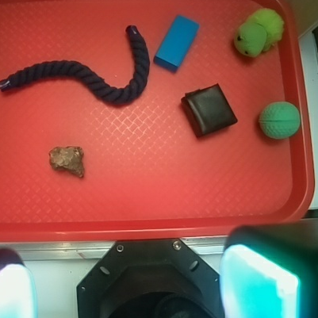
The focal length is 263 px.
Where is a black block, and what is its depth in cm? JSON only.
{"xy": [209, 109], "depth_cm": 26.9}
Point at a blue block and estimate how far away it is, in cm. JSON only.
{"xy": [177, 42], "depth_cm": 28.6}
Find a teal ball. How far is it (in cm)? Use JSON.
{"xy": [279, 119], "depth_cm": 26.2}
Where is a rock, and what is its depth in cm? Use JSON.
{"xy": [68, 160], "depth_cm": 26.7}
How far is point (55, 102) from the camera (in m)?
0.290
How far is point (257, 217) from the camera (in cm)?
27.9
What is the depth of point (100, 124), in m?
0.288
